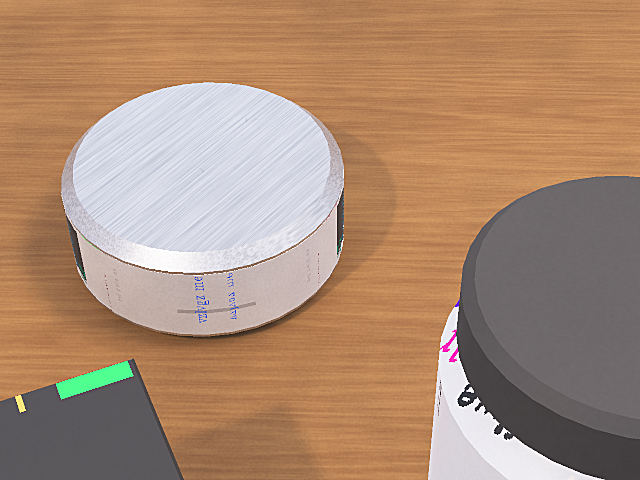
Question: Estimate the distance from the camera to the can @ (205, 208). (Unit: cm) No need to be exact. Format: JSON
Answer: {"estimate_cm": 36}

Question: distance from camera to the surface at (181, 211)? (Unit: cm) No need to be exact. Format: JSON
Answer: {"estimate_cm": 35}

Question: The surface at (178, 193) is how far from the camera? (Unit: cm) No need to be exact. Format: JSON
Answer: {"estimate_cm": 36}

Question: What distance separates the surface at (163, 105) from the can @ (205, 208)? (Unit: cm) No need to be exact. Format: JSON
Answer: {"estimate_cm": 5}

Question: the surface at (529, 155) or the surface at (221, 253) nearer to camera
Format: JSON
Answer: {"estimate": "surface at (221, 253)"}

